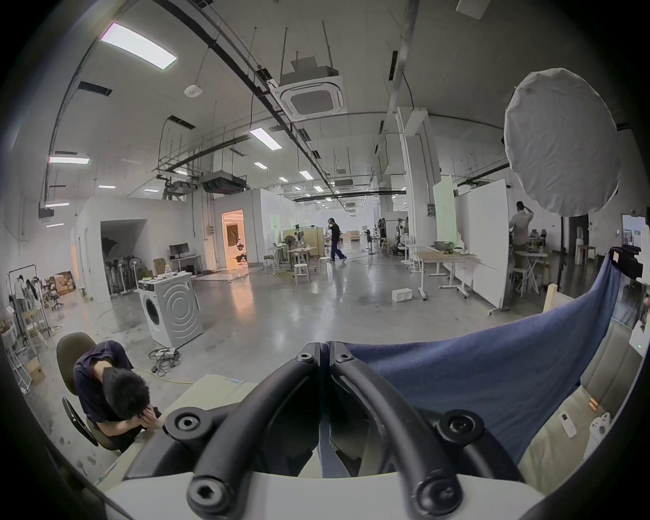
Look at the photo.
[INFO] distance between the spot at pixel [411, 154] and the spot at pixel [397, 123] (centimetres): 120
[INFO] estimated depth of the spot at pixel [202, 336] (centimetres): 211
[INFO] the spot at pixel [411, 154] compared to the spot at pixel [365, 197], nearer: spot at pixel [411, 154]
[INFO] estimated 3D distance, the spot at pixel [202, 336] to the spot at pixel [384, 126] (centimetres): 653
